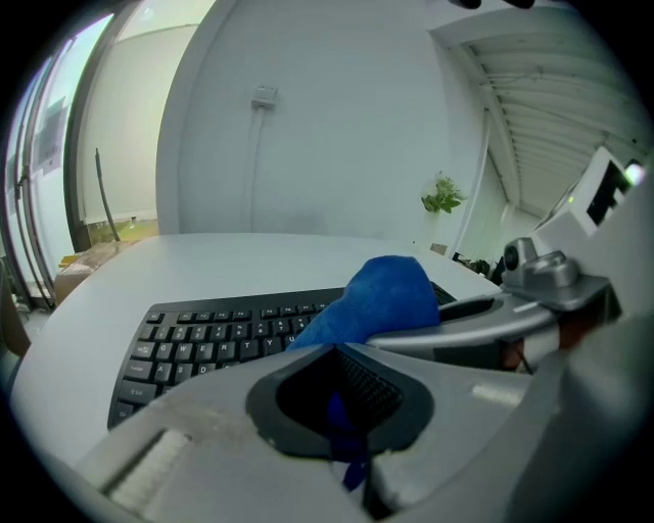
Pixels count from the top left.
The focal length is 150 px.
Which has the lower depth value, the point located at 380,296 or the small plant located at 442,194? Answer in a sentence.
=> The point located at 380,296 is the nearer one.
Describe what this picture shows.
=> A fisheye view from a gripper shows a soft-looking blue object by a black keyboard on a white table, with a white wall and a green plant behind.
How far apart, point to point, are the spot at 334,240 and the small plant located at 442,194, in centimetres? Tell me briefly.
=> About 40.4cm.
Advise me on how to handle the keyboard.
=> Hold it by its edges, without pressing keys.
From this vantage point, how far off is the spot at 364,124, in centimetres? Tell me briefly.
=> 55.3cm, roughly.
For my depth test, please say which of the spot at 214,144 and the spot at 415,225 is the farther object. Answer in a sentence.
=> It's the spot at 415,225.
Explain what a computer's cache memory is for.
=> Cache memory keeps frequently used data close to the processor so that it can be reached quickly.
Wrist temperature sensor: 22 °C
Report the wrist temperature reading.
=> The wrist temperature is 22 °C.
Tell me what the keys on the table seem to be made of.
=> Hard plastic.
